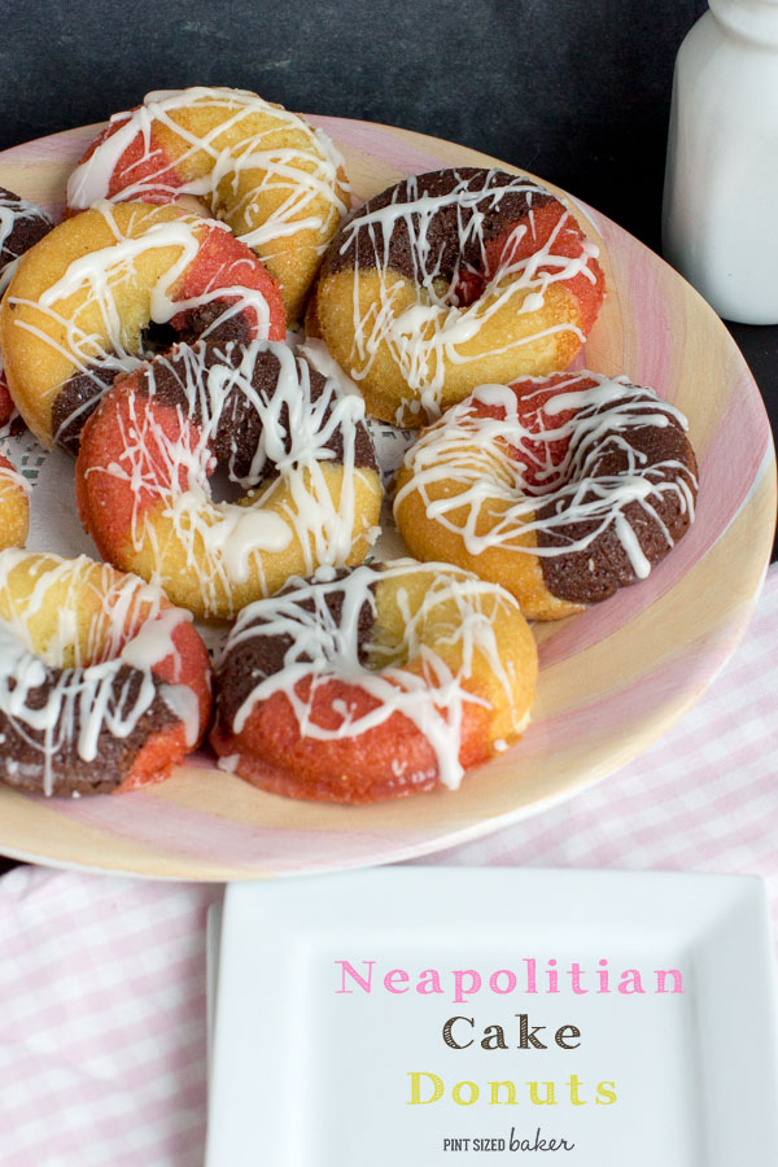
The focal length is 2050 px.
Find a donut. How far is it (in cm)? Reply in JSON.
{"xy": [374, 683], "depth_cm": 48.7}
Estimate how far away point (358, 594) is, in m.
0.511
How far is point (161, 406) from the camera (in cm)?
54.0
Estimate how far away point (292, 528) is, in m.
0.531
